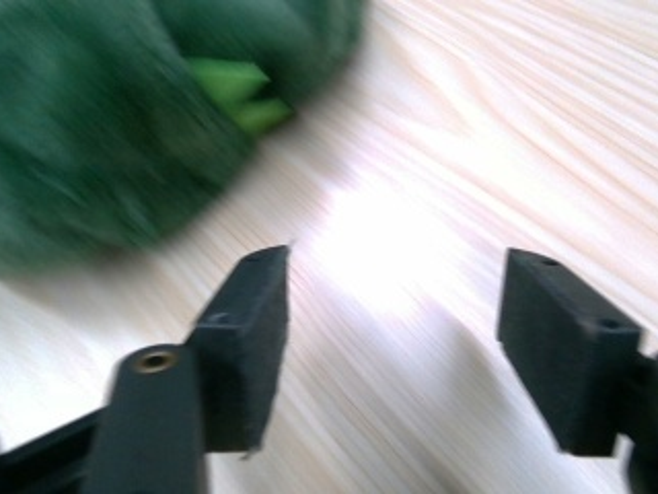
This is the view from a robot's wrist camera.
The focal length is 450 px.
how much behind the spot at (311, 398) is the spot at (352, 171)
In m, please. Leave out the unit.
0.032

Estimate how far the spot at (54, 68) lies from the spot at (305, 124) in the physical scene. In m, please. Leave out the unit.
0.077

What depth does the camera see the spot at (305, 124) at, in m? Leave out the unit.
0.159

camera to the spot at (323, 303) distance pls
In m, please. Leave out the unit.
0.127

Calculate the distance from the spot at (356, 27) to the spot at (352, 171). In m, please. Leave out the unit.
0.067

How far from the spot at (323, 303) is the spot at (311, 398), in m? Leave out the unit.
0.026

Range to the spot at (535, 394), in m? Leave out the unit.
0.081

